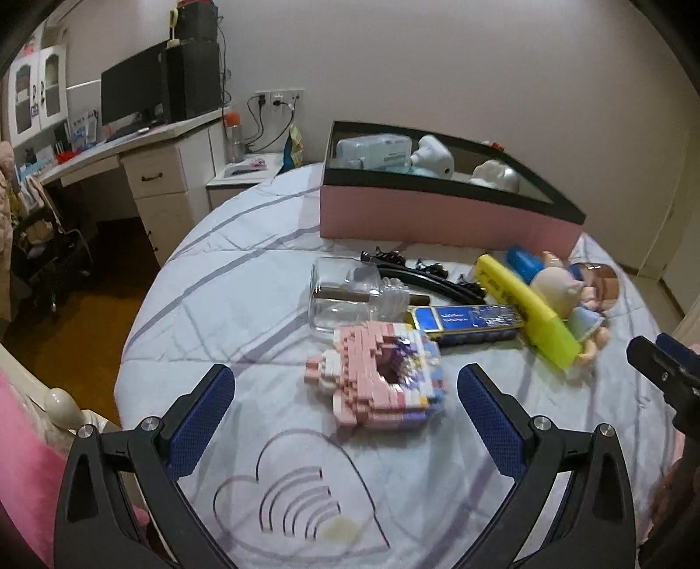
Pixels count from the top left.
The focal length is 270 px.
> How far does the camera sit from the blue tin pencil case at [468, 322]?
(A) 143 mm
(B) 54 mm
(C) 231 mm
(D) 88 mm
(A)
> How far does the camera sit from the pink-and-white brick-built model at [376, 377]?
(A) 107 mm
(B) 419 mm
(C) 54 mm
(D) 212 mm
(A)
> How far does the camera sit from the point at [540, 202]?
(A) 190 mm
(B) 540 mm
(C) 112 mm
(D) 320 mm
(A)
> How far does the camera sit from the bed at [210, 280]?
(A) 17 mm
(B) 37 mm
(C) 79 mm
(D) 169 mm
(D)
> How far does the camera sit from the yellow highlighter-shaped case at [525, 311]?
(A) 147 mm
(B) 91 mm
(A)
